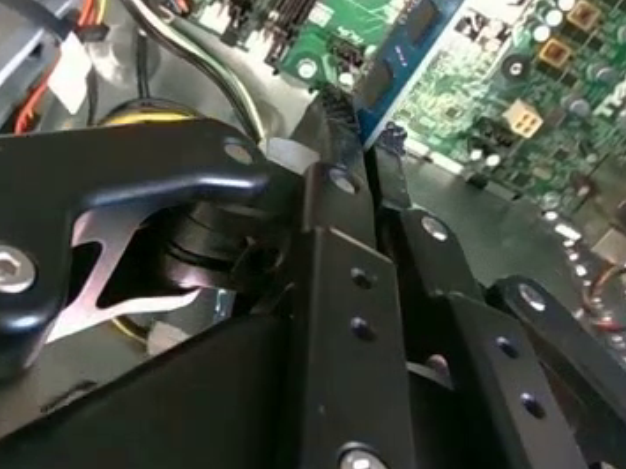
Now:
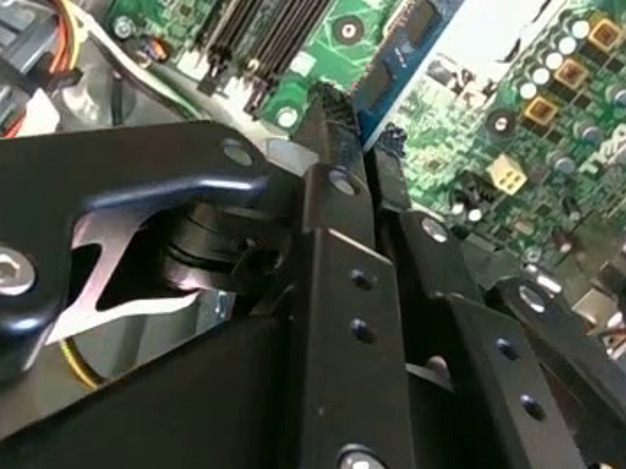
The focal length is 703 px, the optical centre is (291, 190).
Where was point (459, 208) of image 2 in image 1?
[477, 155]
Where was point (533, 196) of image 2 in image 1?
[550, 141]
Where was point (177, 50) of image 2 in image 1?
[198, 4]
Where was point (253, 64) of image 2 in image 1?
[272, 15]
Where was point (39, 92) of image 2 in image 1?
[72, 36]
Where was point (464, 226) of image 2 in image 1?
[483, 174]
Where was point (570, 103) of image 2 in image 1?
[583, 45]
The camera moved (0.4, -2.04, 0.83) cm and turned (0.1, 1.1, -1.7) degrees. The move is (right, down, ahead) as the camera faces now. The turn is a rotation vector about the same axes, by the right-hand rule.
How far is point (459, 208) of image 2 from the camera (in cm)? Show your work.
In image 1: (477, 155)
Lens distortion: small
Without the rotation = (477, 155) rotated by (-0.1, -1.1, 1.7) degrees = (464, 162)
Disparity in y = 162 - 208 = -46 px
Pixels from centre = 162 - 190 = -28 px
Depth = (focal length * move down - pixels from centre * move ahead) / disparity = (703 * (-2.04) - (-28) * 0.83) / (-46) = (-1434.12 - (-23.24)) / (-46) = -1410.88 / (-46) = 30.7 cm
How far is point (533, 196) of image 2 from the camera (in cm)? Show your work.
In image 1: (550, 141)
Lens distortion: small
Without the rotation = (550, 141) rotated by (-0.1, -1.1, 1.7) degrees = (536, 150)
Disparity in y = 150 - 196 = -46 px
Pixels from centre = 150 - 190 = -40 px
Depth = (focal length * move down - pixels from centre * move ahead) / disparity = (703 * (-2.04) - (-40) * 0.83) / (-46) = (-1434.12 - (-33.2)) / (-46) = -1400.92 / (-46) = 30.5 cm
